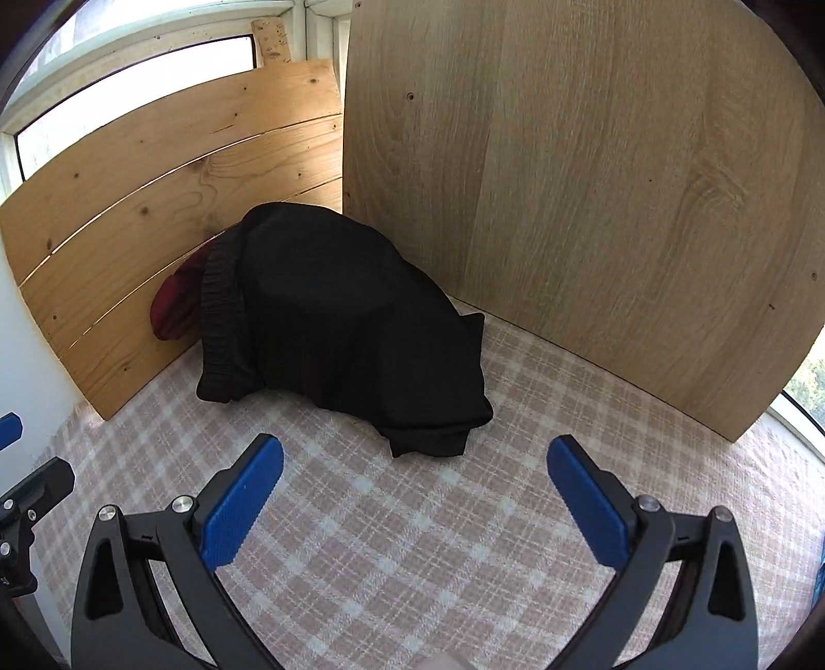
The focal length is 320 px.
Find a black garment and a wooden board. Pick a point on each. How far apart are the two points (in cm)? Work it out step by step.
Black garment: pixel (310, 303), depth ≈ 20.4 cm
Wooden board: pixel (608, 175), depth ≈ 17.4 cm
Difference across the image ≈ 22.8 cm
Depth difference = 20.4 − 17.4 = 3.0 cm
Distance = √(difference across the image² + depth difference²) = √(22.8² + 3.0²) = 23.0 cm
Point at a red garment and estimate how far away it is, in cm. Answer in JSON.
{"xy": [176, 305], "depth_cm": 22.9}
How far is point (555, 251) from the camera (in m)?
0.241
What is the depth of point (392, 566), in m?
0.165
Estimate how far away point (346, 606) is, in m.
0.144
